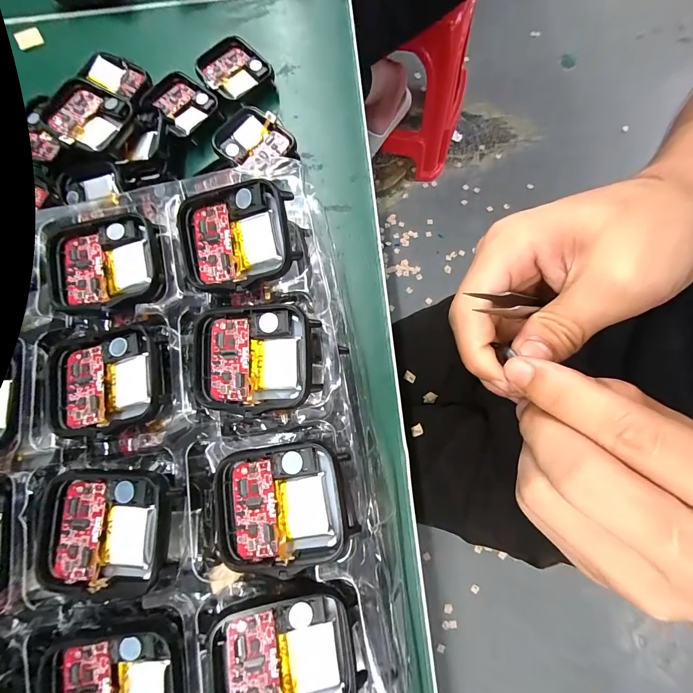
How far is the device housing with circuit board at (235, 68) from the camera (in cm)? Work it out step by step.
Endpoints: (208, 88), (257, 53)
Physical size ≈ 3.8 cm
Size in the image = sqrt((257 - 208)^2 + (88 - 53)^2) = 60 px
Focal length ≈ 340 px
Depth = focal length * physical size / size in the image = 340 * 3.8 / 60 = 21.5 cm
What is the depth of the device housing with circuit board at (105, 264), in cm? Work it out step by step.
Endpoints: (48, 274), (162, 256)
Physical size ≈ 4.7 cm
Size in the image = sqrt((162 - 48)^2 + (274 - 256)^2) = 115 px
Depth = focal length * physical size / size in the image = 340 * 4.7 / 115 = 13.9 cm
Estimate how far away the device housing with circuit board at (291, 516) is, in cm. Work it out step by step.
Endpoints: (214, 511), (348, 511)
Physical size ≈ 4.4 cm
Size in the image = 348 - 214 = 134 px
Depth = focal length * physical size / size in the image = 340 * 4.4 / 134 = 11.2 cm
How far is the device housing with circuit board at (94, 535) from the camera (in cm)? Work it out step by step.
Endpoints: (41, 535), (165, 535)
Physical size ≈ 4.2 cm
Size in the image = 165 - 41 = 124 px
Depth = focal length * physical size / size in the image = 340 * 4.2 / 124 = 11.5 cm
